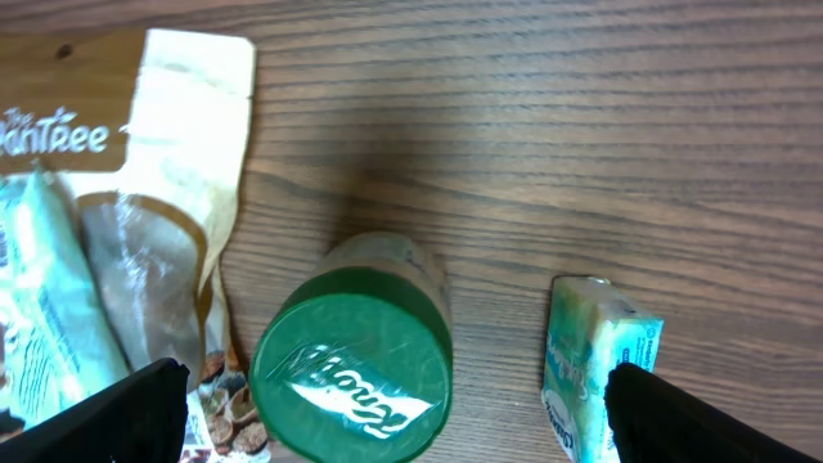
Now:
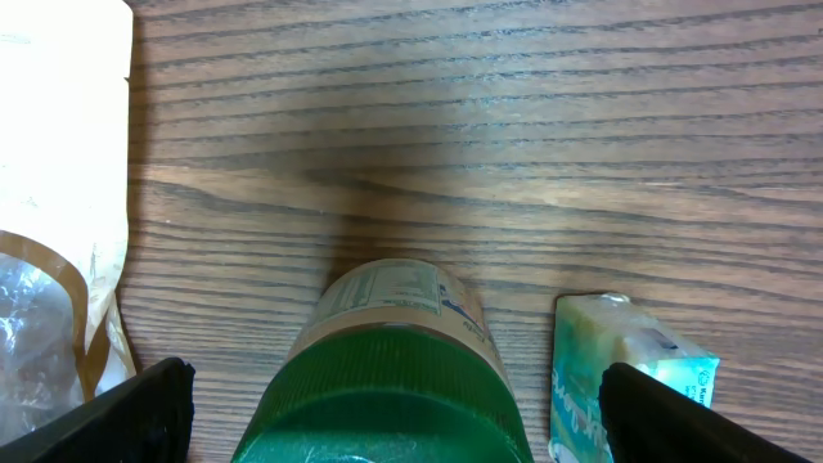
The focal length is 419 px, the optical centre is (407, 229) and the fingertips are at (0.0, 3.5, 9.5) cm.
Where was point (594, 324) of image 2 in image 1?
[579, 296]
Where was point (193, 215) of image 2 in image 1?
[281, 198]
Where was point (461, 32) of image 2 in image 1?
[492, 73]
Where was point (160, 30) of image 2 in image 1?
[270, 61]
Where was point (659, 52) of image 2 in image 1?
[642, 95]
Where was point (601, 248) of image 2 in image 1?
[591, 242]
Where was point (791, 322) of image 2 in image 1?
[739, 309]
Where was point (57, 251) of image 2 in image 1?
[195, 218]
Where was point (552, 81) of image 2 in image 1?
[559, 113]
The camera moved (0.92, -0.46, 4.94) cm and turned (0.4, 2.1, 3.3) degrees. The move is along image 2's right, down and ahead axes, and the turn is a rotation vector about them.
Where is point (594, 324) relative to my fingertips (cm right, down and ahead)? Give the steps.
Match in image 1: (579, 296)
Lens distortion: small
With the camera's turn undone = (579, 296) rotated by (-0.4, -2.1, -3.3) degrees = (565, 289)
Parallax in y = 289 - 324 = -35 px
Pixels from centre = 289 - 229 = 60 px
Depth = (focal length × move down - pixels from centre × move ahead) / parallax = (419 × (-0.46) - 60 × 4.94) / (-35) = (-192.74 - 296.4) / (-35) = -489.14 / (-35) = 14.0 cm
Right of the camera = (x - centre x) × depth / focal length = (594 - 407) × 14.0 / 419 = 6.2 cm
Down from the camera = (y - centre y) × depth / focal length = (324 - 229) × 14.0 / 419 = 3.2 cm
Offset = (right, down, depth) - fingertips = (6.2, 3.2, 14.0) - (0.0, 3.5, 9.5) = (6.2, -0.3, 4.5) cm
Between the fingers? no
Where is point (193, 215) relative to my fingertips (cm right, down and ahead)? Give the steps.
Match in image 1: (281, 198)
Lens distortion: small
With the camera's turn undone = (281, 198) rotated by (-0.4, -2.1, -3.3) degrees = (263, 208)
Parallax in x = 263 - 193 = 70 px
Pixels from centre = 263 - 407 = -144 px
Depth = (focal length × move right - pixels from centre × move ahead) / parallax = (419 × 0.92 - (-144) × 4.94) / 70 = (385.48 - (-711.36)) / 70 = 1096.84 / 70 = 15.7 cm
Right of the camera = (x - centre x) × depth / focal length = (193 - 407) × 15.7 / 419 = -8.0 cm
Down from the camera = (y - centre y) × depth / focal length = (215 - 229) × 15.7 / 419 = -0.5 cm
Offset = (right, down, depth) - fingertips = (-8.0, -0.5, 15.7) - (0.0, 3.5, 9.5) = (-8.0, -4.0, 6.2) cm
Between the fingers? no
